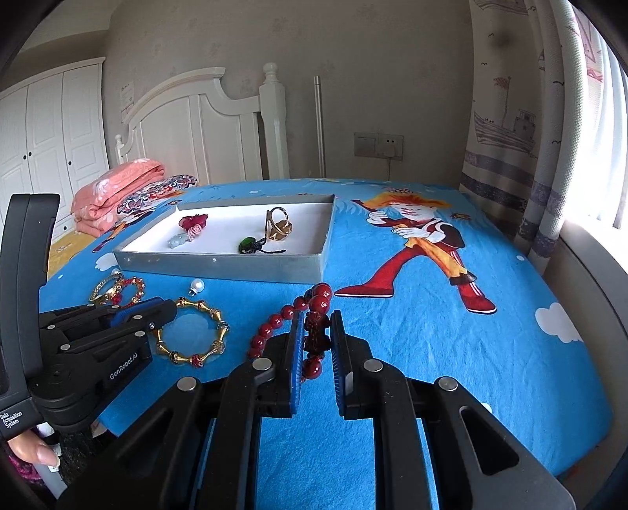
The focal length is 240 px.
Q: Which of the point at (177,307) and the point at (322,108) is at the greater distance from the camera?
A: the point at (322,108)
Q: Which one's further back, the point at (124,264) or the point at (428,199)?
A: the point at (428,199)
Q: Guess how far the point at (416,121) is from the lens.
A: 673 mm
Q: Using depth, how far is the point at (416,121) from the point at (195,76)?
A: 977 mm
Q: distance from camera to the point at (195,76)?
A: 774 mm
